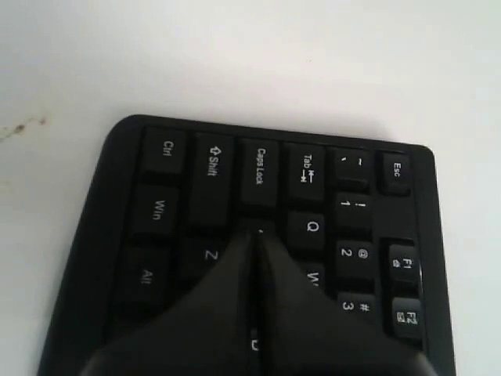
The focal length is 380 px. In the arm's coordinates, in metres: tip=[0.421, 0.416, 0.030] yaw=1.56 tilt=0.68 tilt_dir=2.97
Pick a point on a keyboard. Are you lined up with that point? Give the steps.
Keyboard: at (350, 204)
Going straight down, the gripper lands at: (238, 283)
Offset right in the image ≈ 0.042 m
Offset up in the image ≈ 0.030 m
Image right, in the arm's axes = (cos(yaw), sin(yaw)) = (cos(1.56), sin(1.56)) = (0.011, 1.000)
Image up, in the arm's axes = (-sin(yaw), cos(yaw)) = (-1.000, 0.011)
Move = offset right * image right + offset up * image up = 0.042 * (0.011, 1.000) + 0.030 * (-1.000, 0.011) = (-0.030, 0.042) m
Target = tip + move = (0.421, 0.416) + (-0.030, 0.042) = (0.391, 0.458) m
Distance to move = sqrt((-0.030)^2 + 0.042^2) = 0.052 m
Lined up (within 0.02 m)? 0.052 >= 0.02, so no
